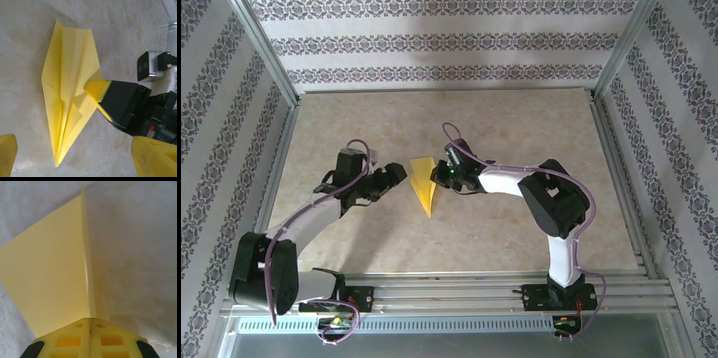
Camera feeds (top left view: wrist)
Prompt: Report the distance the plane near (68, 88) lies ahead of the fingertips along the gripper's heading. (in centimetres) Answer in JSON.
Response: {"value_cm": 11.0}

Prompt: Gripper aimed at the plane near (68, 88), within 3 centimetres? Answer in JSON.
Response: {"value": true}

